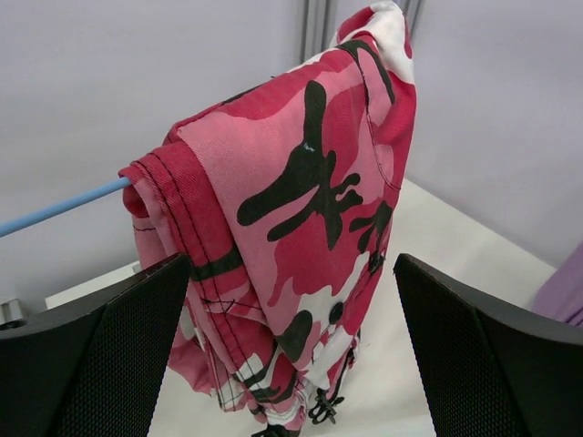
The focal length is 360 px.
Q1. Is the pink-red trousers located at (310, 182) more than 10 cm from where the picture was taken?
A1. Yes.

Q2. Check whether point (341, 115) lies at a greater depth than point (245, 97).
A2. Yes.

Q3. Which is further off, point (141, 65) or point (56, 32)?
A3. Point (141, 65), I'd say.

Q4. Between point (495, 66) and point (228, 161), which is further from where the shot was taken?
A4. Farther: point (495, 66)

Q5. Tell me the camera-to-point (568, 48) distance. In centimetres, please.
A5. Its depth is about 50.7 cm.

